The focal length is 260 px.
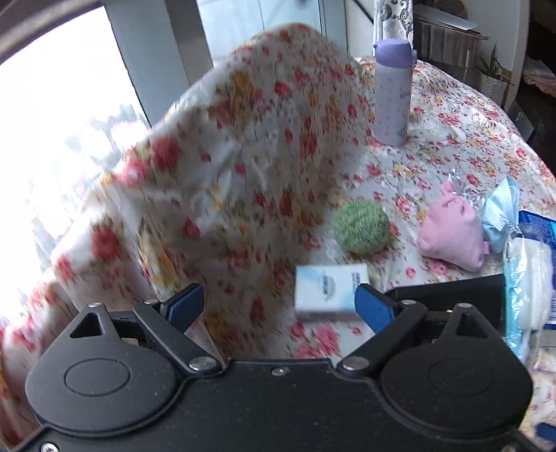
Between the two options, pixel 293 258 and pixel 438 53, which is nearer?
pixel 293 258

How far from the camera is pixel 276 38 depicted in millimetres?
286

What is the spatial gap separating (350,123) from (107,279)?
0.425m

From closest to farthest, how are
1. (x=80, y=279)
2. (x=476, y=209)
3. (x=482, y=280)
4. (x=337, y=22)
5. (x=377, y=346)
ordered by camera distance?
(x=377, y=346) < (x=80, y=279) < (x=482, y=280) < (x=476, y=209) < (x=337, y=22)

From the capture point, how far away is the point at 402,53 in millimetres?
292

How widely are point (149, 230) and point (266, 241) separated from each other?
0.410ft

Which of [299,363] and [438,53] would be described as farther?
[438,53]

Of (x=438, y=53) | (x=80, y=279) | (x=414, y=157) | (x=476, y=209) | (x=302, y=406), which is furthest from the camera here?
(x=438, y=53)

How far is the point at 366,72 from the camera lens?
47.0 centimetres

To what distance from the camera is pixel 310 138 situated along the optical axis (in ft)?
1.054

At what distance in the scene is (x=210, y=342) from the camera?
0.528 ft

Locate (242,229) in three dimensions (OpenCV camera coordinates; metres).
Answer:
(-0.031, 0.002, 0.217)

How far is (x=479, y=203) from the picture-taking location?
249 mm

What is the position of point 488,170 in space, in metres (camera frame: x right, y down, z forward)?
(0.377, -0.101, 0.347)

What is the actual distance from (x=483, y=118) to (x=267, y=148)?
1.761 ft

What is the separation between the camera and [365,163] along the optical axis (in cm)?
39.8

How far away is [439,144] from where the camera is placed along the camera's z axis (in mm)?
405

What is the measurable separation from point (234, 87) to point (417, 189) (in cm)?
28.8

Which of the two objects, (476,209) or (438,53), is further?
(438,53)

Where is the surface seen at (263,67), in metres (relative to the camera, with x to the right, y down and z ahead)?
(-0.019, -0.184, 0.259)

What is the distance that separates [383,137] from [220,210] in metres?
0.350

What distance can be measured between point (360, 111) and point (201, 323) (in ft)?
1.460

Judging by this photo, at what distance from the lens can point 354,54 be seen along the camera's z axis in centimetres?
114.1
